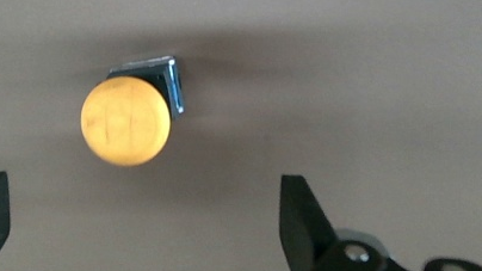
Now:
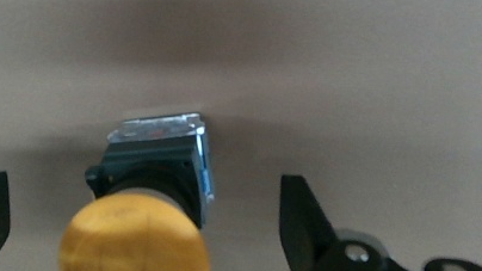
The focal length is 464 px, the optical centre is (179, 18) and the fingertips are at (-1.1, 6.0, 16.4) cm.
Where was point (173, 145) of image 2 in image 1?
[152, 67]
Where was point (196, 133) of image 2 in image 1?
[168, 63]
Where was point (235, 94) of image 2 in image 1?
[197, 42]
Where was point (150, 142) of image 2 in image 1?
[137, 68]
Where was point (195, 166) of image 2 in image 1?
[166, 79]
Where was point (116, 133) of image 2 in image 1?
[115, 68]
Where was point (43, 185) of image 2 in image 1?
[70, 117]
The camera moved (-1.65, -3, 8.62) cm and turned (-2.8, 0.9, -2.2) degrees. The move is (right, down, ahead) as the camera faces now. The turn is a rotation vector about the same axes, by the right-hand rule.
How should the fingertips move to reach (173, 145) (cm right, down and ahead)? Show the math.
In image 1: (152, 67)
Lens distortion: small
Without the rotation = (152, 67) rotated by (2.8, -0.9, 2.2) degrees = (143, 43)
Shift in y = 43 − 145 = -102 px
Pixels from centre = 43 − 18 = 25 px
Depth = (focal length × move down − pixels from centre × move ahead) / shift = (464 × (-3) − 25 × 8.62) / (-102) = (-1392 − 215.5) / (-102) = -1607.5 / (-102) = 15.8 cm
Right of the camera = (x − centre x) × depth / focal length = (173 − 179) × 15.8 / 464 = -0.2 cm
Down from the camera = (y − centre y) × depth / focal length = (145 − 18) × 15.8 / 464 = 4.3 cm
Offset = (right, down, depth) − fingertips = (-0.2, 4.3, 15.8) − (-1.1, 6.0, 16.4) = (0.9, -1.7, -0.6) cm
Would closing now pinch that exact spot? maybe
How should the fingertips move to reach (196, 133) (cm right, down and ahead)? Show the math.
In image 1: (168, 63)
Lens distortion: small
Without the rotation = (168, 63) rotated by (2.8, -0.9, 2.2) degrees = (159, 40)
Shift in y = 40 − 133 = -93 px
Pixels from centre = 40 − 18 = 22 px
Depth = (focal length × move down − pixels from centre × move ahead) / shift = (464 × (-3) − 22 × 8.62) / (-93) = (-1392 − 189.64) / (-93) = -1581.64 / (-93) = 17.0 cm
Right of the camera = (x − centre x) × depth / focal length = (196 − 179) × 17.0 / 464 = 0.6 cm
Down from the camera = (y − centre y) × depth / focal length = (133 − 18) × 17.0 / 464 = 4.2 cm
Offset = (right, down, depth) − fingertips = (0.6, 4.2, 17.0) − (-1.1, 6.0, 16.4) = (1.7, -1.8, 0.6) cm
Would closing now pinch that exact spot? maybe
